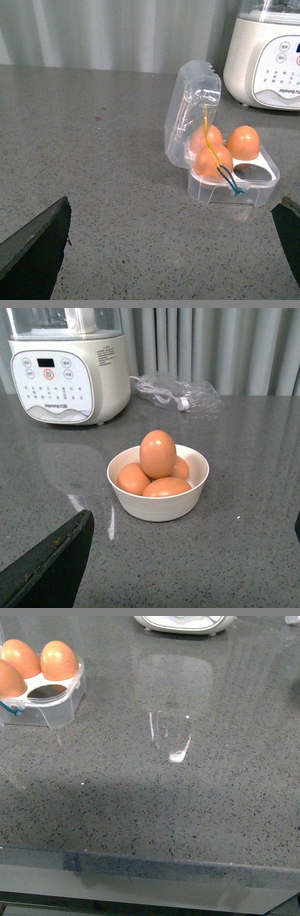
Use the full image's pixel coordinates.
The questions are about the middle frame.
> If I wanted my jaws lined up with the egg at pixel column 157, row 453, how far would I slide sideways?
(A) right: 2 cm
(B) left: 2 cm
(B)
> How far ahead, along the approach direction, is the egg at pixel column 157, row 453 from the gripper fingers?
(A) 10 cm
(B) 16 cm
(B)
